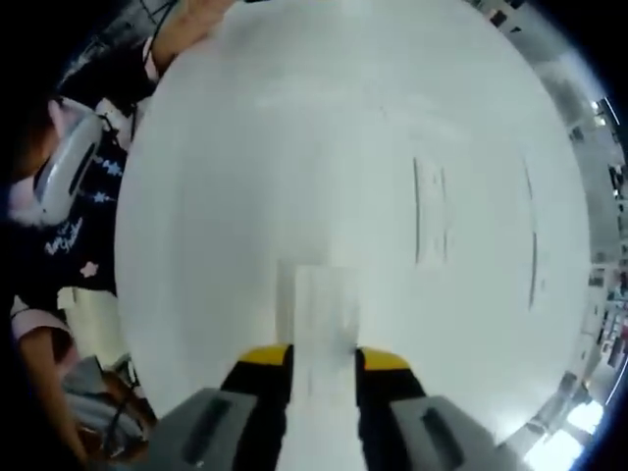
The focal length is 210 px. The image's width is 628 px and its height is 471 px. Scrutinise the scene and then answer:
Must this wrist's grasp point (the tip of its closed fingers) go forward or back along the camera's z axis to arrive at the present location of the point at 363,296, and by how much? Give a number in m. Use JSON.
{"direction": "forward", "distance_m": 0.027}

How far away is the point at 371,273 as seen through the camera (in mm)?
155

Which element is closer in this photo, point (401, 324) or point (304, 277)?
point (304, 277)

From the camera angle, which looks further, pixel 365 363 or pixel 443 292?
pixel 443 292

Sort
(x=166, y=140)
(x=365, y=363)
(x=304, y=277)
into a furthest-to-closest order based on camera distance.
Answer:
(x=166, y=140)
(x=304, y=277)
(x=365, y=363)

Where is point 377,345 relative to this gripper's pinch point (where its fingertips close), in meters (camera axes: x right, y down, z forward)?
(0.037, 0.025, 0.028)

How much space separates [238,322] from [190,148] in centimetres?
16.0

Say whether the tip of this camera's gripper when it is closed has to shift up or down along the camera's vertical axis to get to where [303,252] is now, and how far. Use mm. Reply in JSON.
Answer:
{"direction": "up", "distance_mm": 54}

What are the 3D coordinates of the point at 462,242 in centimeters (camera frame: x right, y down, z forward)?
(13.4, -0.7, 16.0)

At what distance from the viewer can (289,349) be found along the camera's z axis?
0.098 metres

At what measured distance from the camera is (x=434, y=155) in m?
0.158

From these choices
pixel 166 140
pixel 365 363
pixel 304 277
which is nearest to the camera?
pixel 365 363

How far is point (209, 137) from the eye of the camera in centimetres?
14.6

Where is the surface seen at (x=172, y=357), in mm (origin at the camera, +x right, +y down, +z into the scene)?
(-145, 106, 144)

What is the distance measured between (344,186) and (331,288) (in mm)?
83

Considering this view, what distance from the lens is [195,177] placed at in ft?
0.479

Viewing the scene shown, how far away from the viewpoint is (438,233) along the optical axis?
0.158m

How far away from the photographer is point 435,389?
161 mm

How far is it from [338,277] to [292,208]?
6.8 centimetres

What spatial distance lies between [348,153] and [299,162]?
0.040 metres

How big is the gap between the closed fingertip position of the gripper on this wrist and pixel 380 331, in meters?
0.049

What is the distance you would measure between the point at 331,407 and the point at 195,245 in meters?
0.158

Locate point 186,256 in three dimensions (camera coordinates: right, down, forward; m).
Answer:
(-0.110, 0.005, 0.146)

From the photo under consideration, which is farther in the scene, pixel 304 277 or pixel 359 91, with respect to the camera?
pixel 359 91

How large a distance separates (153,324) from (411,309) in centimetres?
24.1

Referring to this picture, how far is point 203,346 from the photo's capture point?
147mm

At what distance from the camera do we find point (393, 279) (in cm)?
15.6
